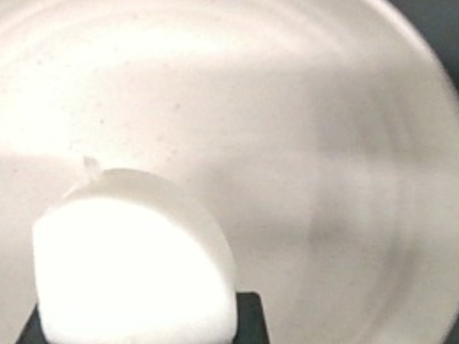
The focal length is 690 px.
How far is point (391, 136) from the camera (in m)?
0.20
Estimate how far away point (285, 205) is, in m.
0.22
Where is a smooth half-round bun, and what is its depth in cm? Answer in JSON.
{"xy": [133, 334], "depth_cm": 13.5}
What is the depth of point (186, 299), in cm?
13.5
